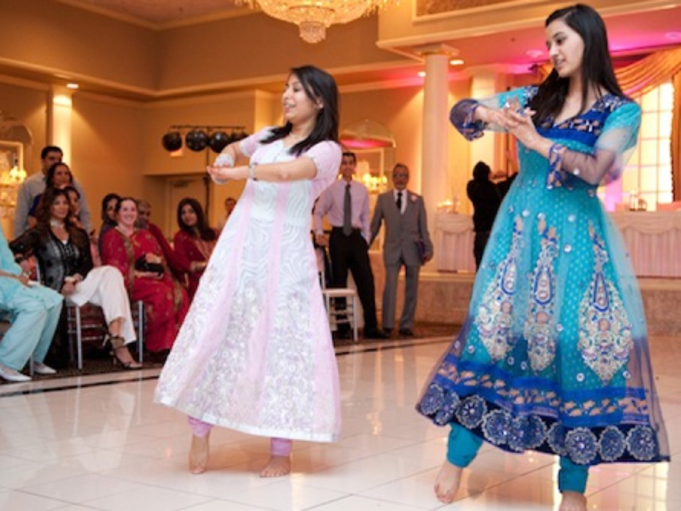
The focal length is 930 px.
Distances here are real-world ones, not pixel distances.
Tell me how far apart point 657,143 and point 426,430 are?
9473mm

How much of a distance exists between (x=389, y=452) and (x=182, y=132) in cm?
1286

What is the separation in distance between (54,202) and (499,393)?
4.38 m

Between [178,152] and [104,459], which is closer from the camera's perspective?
[104,459]

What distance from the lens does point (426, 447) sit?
379 centimetres

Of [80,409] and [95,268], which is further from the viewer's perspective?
[95,268]

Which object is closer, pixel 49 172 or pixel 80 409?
pixel 80 409

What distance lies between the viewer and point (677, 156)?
38.9ft

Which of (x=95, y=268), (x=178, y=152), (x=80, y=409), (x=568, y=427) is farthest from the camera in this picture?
(x=178, y=152)

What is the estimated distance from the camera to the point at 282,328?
10.7ft

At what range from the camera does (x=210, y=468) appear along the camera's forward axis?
11.1 feet

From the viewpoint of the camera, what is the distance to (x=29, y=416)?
4.42m

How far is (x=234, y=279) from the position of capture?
10.7 ft

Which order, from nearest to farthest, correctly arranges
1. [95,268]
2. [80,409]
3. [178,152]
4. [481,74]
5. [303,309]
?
[303,309] < [80,409] < [95,268] < [481,74] < [178,152]

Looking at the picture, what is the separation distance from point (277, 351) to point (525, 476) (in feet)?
3.31

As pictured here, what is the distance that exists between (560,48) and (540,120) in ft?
0.76

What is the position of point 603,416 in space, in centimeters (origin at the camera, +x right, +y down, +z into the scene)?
(77, 47, 268)

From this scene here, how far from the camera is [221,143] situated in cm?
1387

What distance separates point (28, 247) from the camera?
631 cm

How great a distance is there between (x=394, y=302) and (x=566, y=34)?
6385 millimetres

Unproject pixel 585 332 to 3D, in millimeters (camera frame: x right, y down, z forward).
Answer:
(721, 228, 2712)

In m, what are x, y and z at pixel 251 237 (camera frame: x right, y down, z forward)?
(-0.31, -0.06, 3.32)

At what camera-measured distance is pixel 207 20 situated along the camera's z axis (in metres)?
15.1
